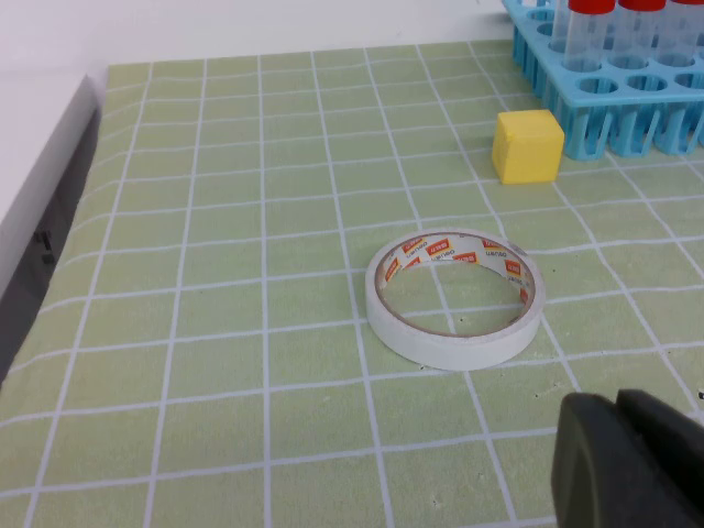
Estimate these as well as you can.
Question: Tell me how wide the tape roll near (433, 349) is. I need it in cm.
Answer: 9.3

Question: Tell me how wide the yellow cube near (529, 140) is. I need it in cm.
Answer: 4.8

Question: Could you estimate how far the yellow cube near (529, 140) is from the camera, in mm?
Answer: 448

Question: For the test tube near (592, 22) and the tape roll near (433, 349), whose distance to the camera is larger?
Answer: test tube

